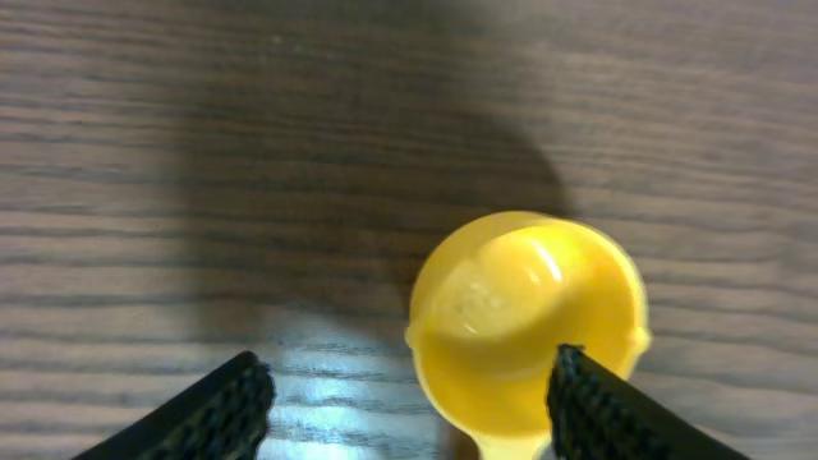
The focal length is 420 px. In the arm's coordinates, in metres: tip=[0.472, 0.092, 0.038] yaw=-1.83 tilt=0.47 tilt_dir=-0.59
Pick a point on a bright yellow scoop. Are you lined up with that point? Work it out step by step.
Bright yellow scoop: at (529, 286)
Where the gripper would land: (389, 331)
Gap right in the image ≈ 0.044 m
Gap up in the image ≈ 0.016 m
Image right, in the arm's axes = (cos(yaw), sin(yaw)) = (cos(-1.83), sin(-1.83)) = (-0.256, -0.967)
Image up, in the arm's axes = (-sin(yaw), cos(yaw)) = (0.967, -0.256)
Move = gap right × image right + gap up × image up = 0.044 × (-0.256, -0.967) + 0.016 × (0.967, -0.256) = (0.004, -0.047) m
Target = tip + move = (0.472, 0.092) + (0.004, -0.047) = (0.476, 0.045) m
Length of the move = √(0.004² + (-0.047)²) = 0.047 m
Lined up (within 0.02 m)? 0.047 ≥ 0.02, so no
